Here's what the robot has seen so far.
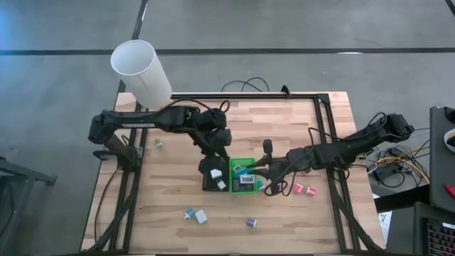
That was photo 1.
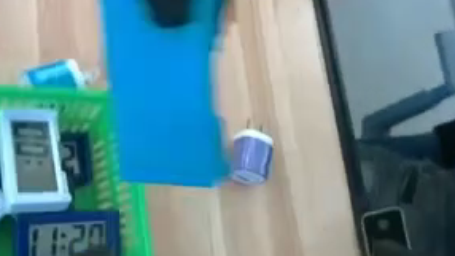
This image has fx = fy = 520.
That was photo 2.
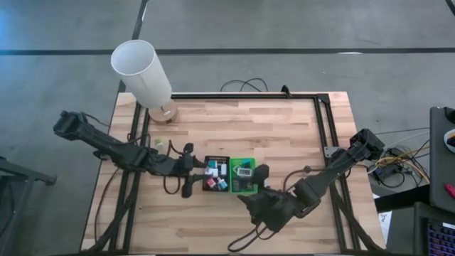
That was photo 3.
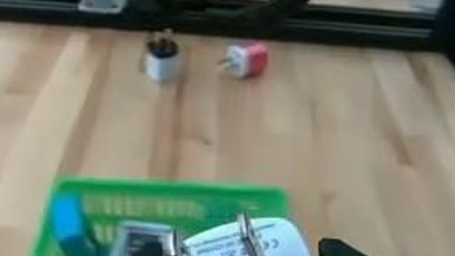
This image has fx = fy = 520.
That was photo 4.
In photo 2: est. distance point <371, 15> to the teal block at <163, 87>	189.4cm
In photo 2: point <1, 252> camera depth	30.1cm
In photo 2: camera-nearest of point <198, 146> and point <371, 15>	Point <198, 146>
